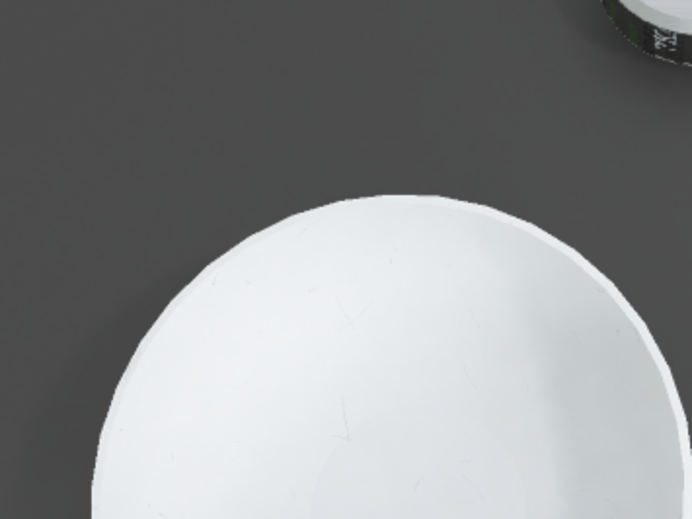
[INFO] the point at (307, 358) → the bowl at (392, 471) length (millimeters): 52
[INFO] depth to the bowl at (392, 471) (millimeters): 527
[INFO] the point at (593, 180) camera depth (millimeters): 551
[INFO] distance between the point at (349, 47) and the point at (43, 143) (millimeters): 134
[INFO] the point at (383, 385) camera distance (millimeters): 536
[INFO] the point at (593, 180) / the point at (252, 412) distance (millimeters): 158
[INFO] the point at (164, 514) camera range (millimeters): 506
